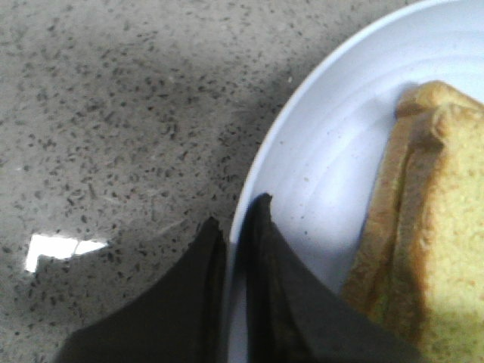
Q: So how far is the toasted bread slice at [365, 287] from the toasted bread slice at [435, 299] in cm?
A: ~2.6 centimetres
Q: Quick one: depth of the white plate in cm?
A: ~15.3 centimetres
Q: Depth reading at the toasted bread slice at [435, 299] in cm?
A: ~12.7 centimetres
